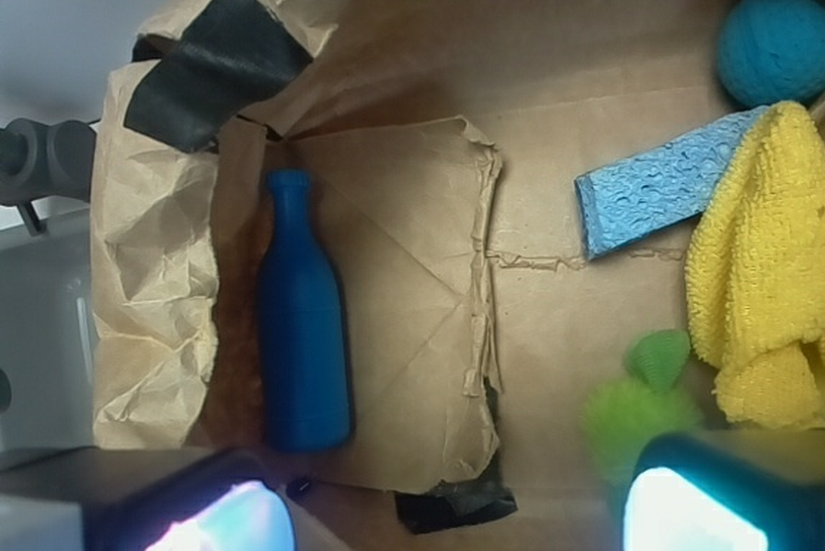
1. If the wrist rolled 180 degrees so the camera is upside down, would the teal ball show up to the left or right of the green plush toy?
left
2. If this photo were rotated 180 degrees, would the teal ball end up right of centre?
no
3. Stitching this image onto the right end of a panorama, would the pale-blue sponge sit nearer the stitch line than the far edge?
no
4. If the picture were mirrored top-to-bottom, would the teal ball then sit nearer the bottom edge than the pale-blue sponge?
yes
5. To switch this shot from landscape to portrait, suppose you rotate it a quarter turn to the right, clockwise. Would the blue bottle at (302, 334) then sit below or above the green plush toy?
above
